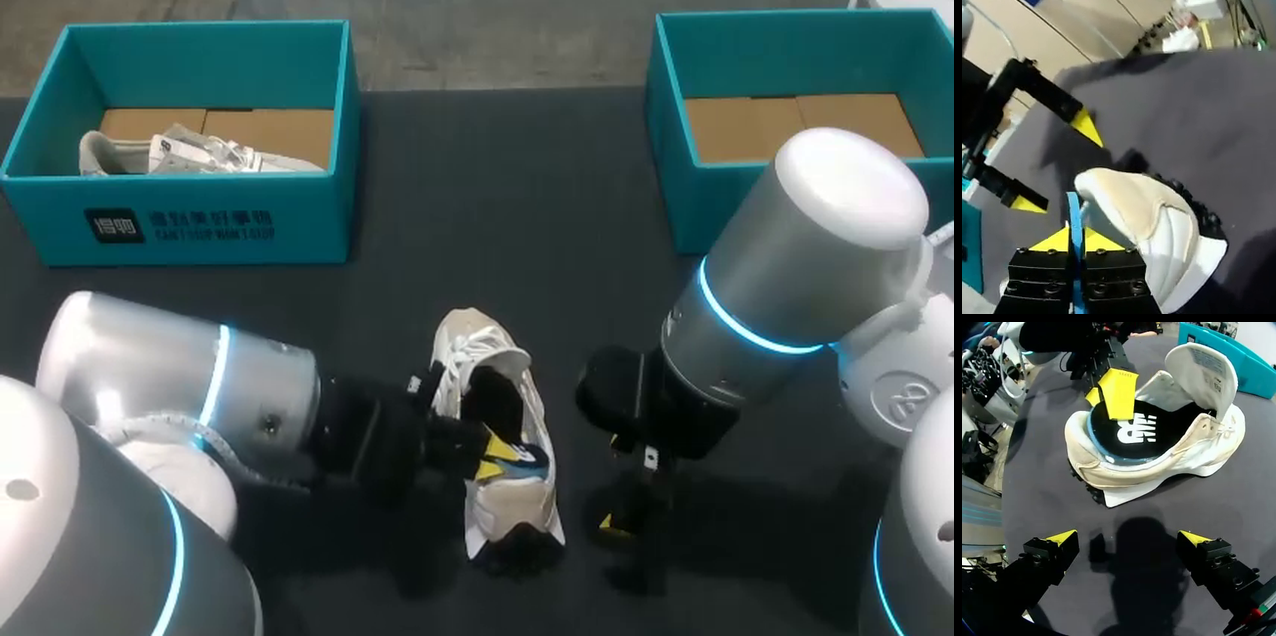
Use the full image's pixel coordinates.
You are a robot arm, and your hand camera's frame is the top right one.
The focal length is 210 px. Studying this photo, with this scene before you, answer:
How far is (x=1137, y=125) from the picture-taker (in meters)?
0.307

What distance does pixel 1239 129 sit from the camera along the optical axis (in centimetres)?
19.2

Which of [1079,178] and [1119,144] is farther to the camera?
[1119,144]

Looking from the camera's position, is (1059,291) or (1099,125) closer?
(1059,291)

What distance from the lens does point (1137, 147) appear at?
283 mm

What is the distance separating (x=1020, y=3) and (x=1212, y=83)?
6.621 feet

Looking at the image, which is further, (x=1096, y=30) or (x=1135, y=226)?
(x=1096, y=30)

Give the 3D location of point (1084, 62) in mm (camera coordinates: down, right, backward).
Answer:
(-992, -328, -1982)

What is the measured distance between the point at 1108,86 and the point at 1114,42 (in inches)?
77.97

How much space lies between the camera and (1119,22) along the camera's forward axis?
1993 mm

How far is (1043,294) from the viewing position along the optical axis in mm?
62

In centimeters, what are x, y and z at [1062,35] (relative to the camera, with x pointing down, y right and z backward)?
(-120.7, -51.3, -174.1)

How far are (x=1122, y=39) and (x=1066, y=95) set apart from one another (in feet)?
7.656

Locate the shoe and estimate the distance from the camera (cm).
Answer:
(1148,214), 10.3 cm

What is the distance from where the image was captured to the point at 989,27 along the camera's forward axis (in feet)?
4.532

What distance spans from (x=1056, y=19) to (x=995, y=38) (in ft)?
2.045

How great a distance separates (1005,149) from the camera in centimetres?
78.5

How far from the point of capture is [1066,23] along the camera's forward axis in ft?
5.578
